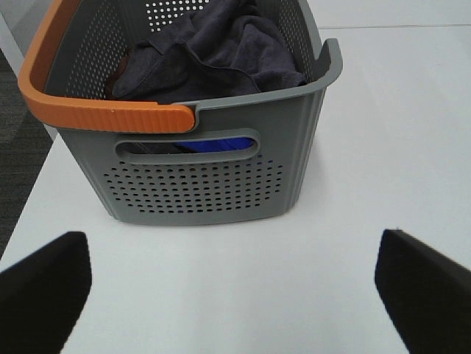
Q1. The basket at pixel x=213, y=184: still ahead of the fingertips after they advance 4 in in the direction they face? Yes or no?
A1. yes

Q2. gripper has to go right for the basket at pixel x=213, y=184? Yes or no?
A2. no

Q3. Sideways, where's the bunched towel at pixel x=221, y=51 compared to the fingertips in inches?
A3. left by 0.5

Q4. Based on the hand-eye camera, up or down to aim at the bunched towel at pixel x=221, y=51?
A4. up

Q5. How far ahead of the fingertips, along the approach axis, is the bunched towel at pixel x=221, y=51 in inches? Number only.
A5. 17.0

